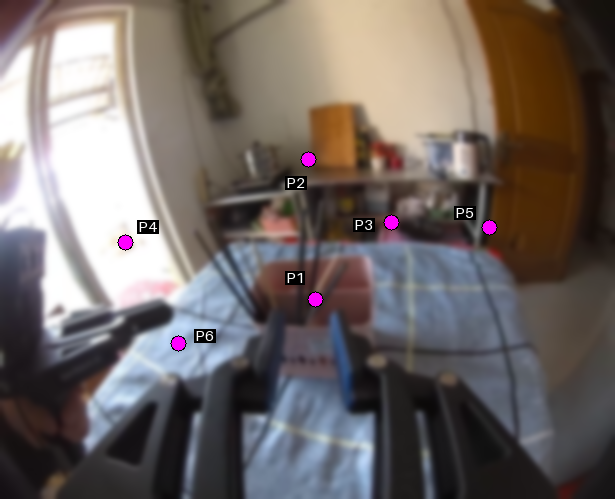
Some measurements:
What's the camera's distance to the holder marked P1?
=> Roughly 0.271 m.
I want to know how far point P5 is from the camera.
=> Looks like 1.085 m.
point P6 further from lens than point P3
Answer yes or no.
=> no
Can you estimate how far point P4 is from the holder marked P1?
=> About 4.335 m, straight-line.
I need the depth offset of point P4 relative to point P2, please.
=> Estimated 1.607 m.
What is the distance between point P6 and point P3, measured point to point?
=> Close to 1.409 m.
